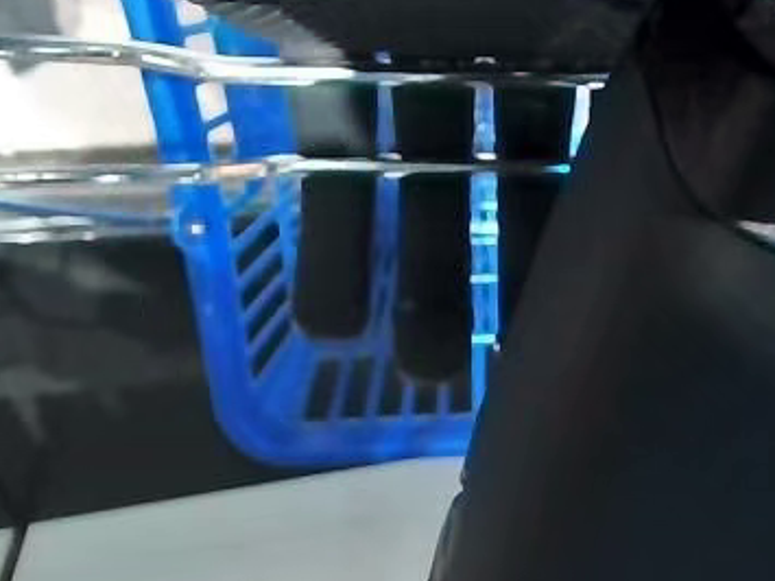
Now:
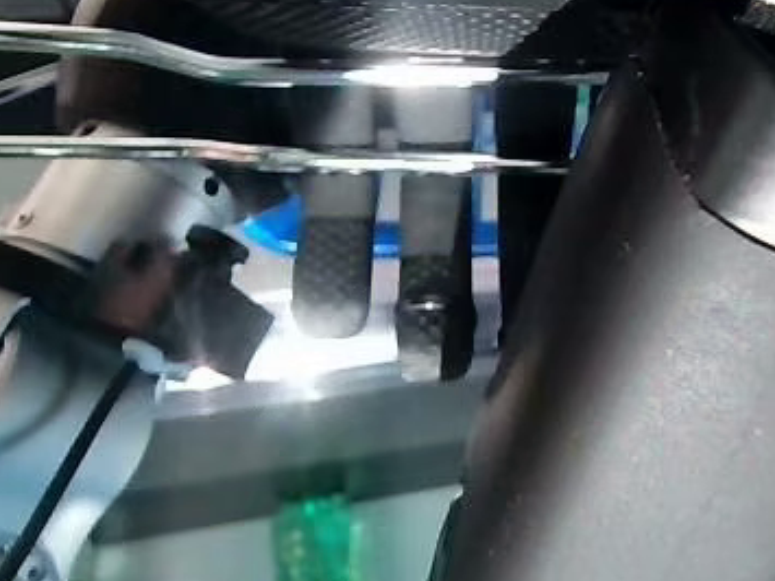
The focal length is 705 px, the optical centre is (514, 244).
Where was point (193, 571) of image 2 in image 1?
out of view
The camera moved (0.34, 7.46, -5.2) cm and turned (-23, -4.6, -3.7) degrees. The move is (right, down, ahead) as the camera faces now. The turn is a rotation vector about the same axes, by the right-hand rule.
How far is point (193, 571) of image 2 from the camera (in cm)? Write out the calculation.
Match in image 1: out of view, so can't triangulate
Depth ≈ 55.3 cm
